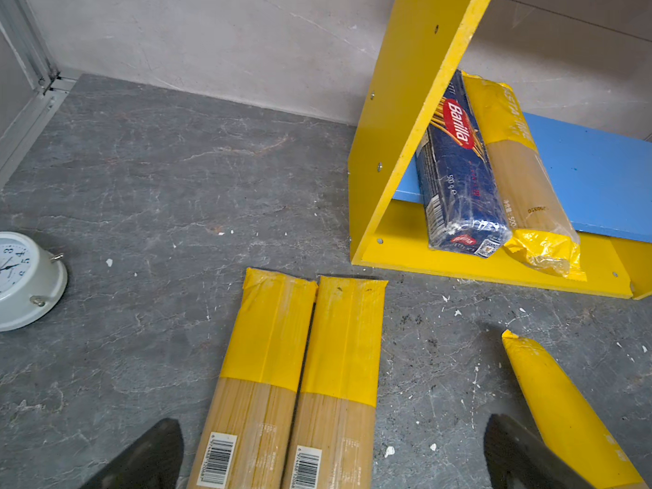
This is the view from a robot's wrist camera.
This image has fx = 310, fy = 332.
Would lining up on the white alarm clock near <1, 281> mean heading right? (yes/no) No
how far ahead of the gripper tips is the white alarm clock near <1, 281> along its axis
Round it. Approximately 8 inches.
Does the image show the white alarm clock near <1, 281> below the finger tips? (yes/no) No.
